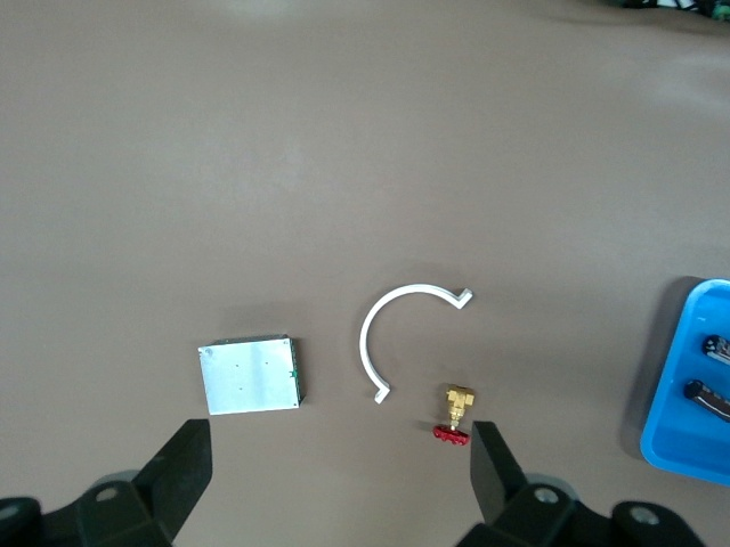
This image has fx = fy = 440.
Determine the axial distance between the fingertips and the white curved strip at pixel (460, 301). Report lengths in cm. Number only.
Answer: 42.6
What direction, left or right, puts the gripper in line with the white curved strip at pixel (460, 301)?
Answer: right
